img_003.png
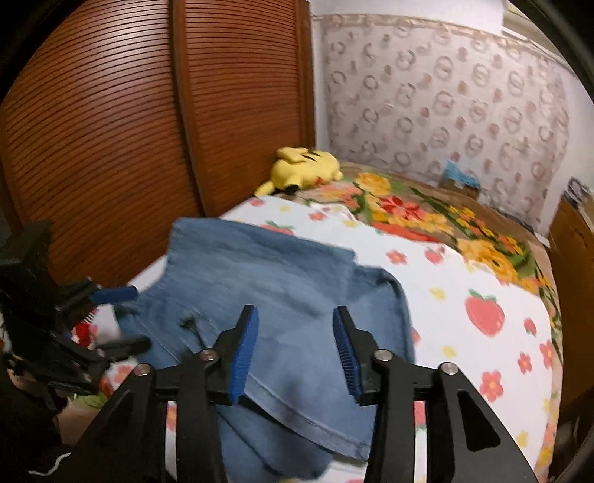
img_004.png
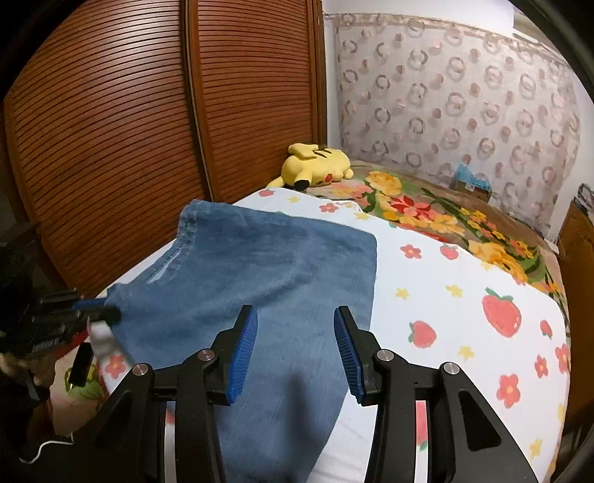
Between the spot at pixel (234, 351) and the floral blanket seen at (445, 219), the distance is 1.099 m.
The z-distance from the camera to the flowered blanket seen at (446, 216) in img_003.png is 0.914 m.
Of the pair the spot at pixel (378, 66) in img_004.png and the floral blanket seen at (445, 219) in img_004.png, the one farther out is the spot at pixel (378, 66) in img_004.png.
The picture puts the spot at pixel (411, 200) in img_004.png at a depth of 1.010 m.
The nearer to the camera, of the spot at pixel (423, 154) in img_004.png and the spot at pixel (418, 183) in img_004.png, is the spot at pixel (418, 183) in img_004.png.
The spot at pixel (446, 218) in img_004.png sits 0.901 m from the camera.
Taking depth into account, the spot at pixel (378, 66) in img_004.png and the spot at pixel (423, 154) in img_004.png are 0.802 m apart.
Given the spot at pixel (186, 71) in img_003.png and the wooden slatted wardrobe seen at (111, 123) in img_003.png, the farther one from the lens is the spot at pixel (186, 71) in img_003.png.
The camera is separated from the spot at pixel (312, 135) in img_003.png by 1.162 m.
